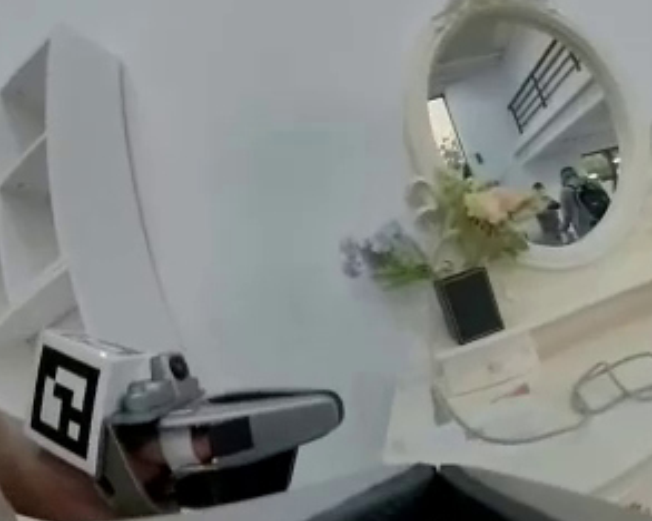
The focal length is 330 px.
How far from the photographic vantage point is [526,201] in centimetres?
50.5

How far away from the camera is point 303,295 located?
78.9 cm

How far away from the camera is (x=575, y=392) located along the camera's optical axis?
1.151 feet

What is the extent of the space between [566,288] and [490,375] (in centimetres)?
27.7

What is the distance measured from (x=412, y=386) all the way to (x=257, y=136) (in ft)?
2.255

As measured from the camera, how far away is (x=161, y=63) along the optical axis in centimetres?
91.8

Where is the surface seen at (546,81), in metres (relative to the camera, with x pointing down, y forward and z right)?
(-0.464, 0.660, 0.501)

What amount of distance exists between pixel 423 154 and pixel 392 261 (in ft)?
0.781

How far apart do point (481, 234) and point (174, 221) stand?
738 mm

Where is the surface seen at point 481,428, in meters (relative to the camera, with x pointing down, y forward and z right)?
(0.227, 0.380, 0.198)

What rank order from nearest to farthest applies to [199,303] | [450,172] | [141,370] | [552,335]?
[141,370] < [552,335] < [450,172] < [199,303]

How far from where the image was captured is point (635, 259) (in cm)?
53.3

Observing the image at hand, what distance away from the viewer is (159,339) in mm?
824

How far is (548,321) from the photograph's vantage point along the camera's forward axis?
1.608 ft

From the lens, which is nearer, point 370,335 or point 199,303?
point 370,335

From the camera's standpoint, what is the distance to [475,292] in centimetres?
52.9
